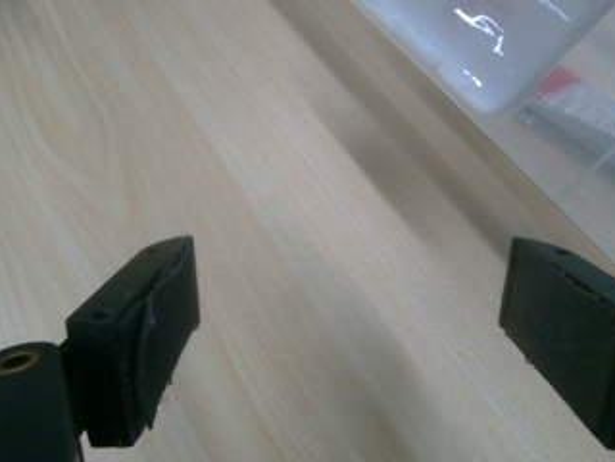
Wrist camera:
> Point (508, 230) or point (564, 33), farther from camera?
point (508, 230)
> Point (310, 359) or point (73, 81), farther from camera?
point (73, 81)
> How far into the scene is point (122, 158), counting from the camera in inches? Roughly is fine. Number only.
7
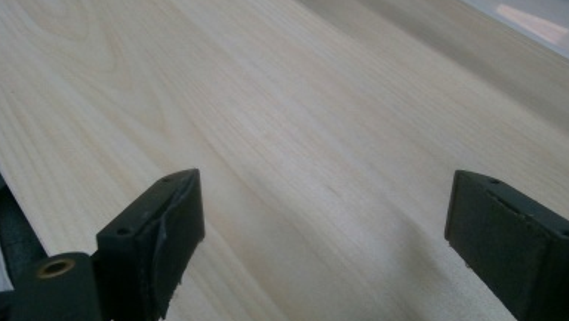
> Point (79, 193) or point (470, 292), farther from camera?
point (79, 193)
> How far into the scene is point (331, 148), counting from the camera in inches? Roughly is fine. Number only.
5
